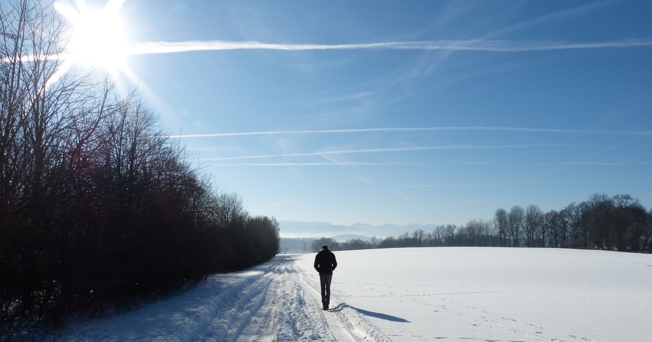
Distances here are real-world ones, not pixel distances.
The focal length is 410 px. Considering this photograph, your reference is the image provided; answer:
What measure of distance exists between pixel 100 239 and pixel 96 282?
1.05 metres

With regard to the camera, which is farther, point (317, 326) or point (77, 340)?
point (317, 326)

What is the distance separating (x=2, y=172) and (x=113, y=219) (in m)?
4.13

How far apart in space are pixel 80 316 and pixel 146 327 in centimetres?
191

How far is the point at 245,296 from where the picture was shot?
15.9m

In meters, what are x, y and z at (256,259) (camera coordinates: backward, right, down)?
(-59.19, -10.12, 12.98)

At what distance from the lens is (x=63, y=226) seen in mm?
8680

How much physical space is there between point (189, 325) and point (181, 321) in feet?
3.05

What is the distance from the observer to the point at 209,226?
83.6 ft

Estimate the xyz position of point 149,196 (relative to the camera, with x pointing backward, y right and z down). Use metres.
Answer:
(-14.94, -6.52, 0.93)

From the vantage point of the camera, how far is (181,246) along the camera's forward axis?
57.8ft

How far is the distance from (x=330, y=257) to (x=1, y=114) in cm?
986

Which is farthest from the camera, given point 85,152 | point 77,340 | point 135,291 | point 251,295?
point 251,295

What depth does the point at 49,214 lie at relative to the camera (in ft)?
26.6

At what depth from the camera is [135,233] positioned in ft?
41.8

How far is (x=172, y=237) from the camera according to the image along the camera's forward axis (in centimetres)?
1645

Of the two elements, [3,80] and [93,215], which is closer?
[3,80]

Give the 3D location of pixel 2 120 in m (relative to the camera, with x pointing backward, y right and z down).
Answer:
(-7.58, -6.05, -0.95)

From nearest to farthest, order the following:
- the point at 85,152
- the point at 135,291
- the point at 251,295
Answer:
the point at 85,152
the point at 135,291
the point at 251,295

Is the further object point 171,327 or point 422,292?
point 422,292

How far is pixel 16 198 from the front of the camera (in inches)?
285

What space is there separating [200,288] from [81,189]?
10863mm

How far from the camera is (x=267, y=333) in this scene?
367 inches
